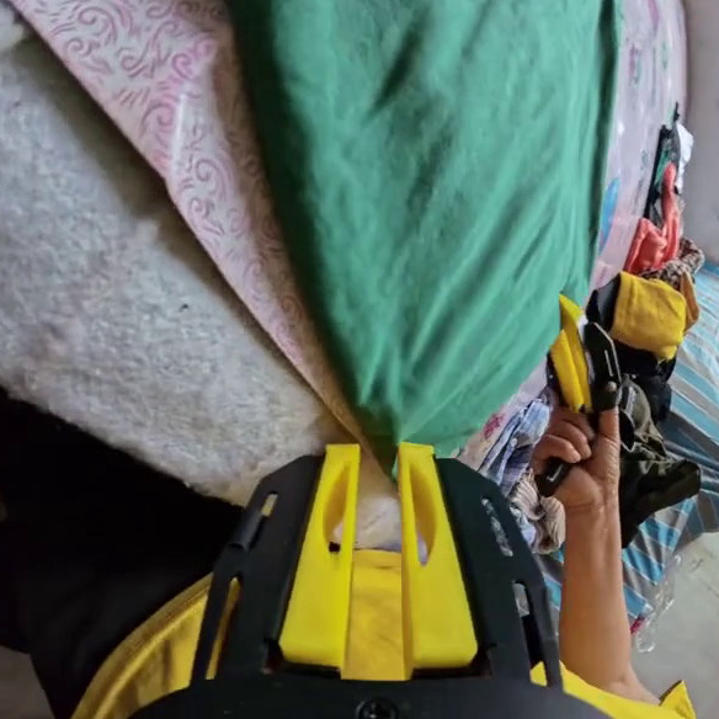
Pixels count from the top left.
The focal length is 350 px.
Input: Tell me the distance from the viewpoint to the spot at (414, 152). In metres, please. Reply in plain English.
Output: The distance between the lens and the spot at (414, 152) is 0.105 m.
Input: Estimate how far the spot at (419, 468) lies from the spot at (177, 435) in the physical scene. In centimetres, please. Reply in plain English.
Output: The actual distance between the spot at (177, 435) and the spot at (419, 468) is close to 7.8 cm.
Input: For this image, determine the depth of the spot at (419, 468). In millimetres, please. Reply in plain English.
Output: The spot at (419, 468) is at a depth of 106 mm.
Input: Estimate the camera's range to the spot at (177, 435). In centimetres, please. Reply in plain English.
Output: Seen from the camera, the spot at (177, 435) lies at a depth of 10.0 cm.
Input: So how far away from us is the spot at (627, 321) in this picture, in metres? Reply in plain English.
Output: The depth of the spot at (627, 321) is 0.629 m.
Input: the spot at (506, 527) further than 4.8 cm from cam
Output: yes
